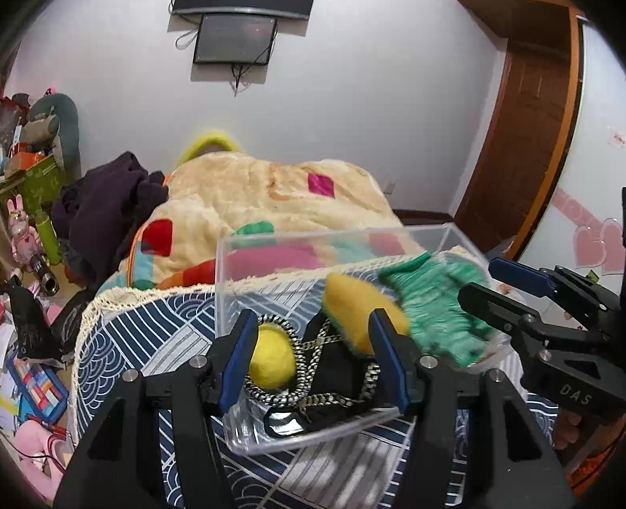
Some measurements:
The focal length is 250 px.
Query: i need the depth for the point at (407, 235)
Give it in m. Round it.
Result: 0.25
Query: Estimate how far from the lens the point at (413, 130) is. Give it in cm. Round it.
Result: 153
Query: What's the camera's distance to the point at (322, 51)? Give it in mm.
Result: 1037
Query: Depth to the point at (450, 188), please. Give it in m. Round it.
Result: 2.01
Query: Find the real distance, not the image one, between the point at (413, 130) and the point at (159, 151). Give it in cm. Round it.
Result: 170
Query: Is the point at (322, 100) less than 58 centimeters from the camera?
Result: No.
